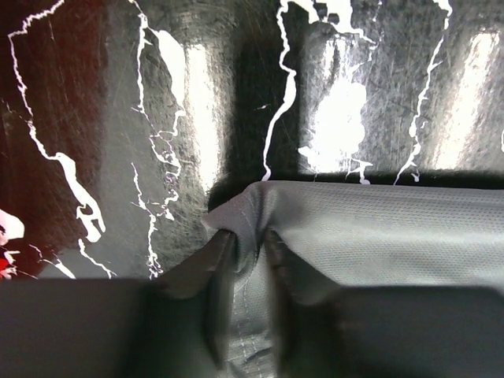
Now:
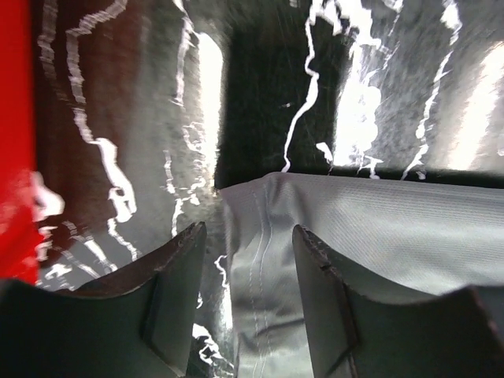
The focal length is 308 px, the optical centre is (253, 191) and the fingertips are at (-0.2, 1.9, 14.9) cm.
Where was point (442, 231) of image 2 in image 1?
[441, 238]
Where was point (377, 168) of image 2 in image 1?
[367, 172]
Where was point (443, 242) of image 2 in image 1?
[441, 247]
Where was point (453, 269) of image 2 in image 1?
[454, 275]
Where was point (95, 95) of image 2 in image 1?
[49, 106]
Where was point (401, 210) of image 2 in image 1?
[394, 219]
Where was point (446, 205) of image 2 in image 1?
[441, 212]
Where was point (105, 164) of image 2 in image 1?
[66, 181]
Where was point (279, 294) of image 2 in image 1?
[266, 313]
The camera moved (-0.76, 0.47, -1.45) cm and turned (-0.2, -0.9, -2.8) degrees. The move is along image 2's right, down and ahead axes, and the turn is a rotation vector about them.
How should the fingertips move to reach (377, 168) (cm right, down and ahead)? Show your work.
Same point in image 1: (367, 172)
Lens distortion: small, but the parallax is too slight for a reliable depth
Depth ~ 14.6 cm
Right of the camera = (x - centre x) * depth / focal length = (377 - 253) * 14.6 / 308 = 5.9 cm
Down from the camera = (y - centre y) * depth / focal length = (168 - 191) * 14.6 / 308 = -1.1 cm
Offset = (right, down, depth) - fingertips = (5.9, -1.1, 14.6) - (-0.2, 1.9, 14.9) = (6.1, -3.0, -0.3) cm
If I closed now, would that point be between the fingertips? no
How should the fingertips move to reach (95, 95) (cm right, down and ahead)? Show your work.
Same point in image 1: (49, 106)
Lens distortion: small
Without the rotation = (49, 106) rotated by (0.2, 0.9, 2.8) degrees = (60, 96)
Shift in x = 60 - 95 = -35 px
Pixels from centre = 60 - 253 = -193 px
Depth = (focal length * move right - pixels from centre * move ahead) / shift = (308 * (-0.76) - (-193) * (-1.45)) / (-35) = (-234.08 - 279.85) / (-35) = -513.93 / (-35) = 14.7 cm
Right of the camera = (x - centre x) * depth / focal length = (95 - 253) * 14.7 / 308 = -7.5 cm
Down from the camera = (y - centre y) * depth / focal length = (95 - 191) * 14.7 / 308 = -4.6 cm
Offset = (right, down, depth) - fingertips = (-7.5, -4.6, 14.7) - (-0.2, 1.9, 14.9) = (-7.3, -6.5, -0.2) cm
If I closed now, would that point be between the fingertips? no
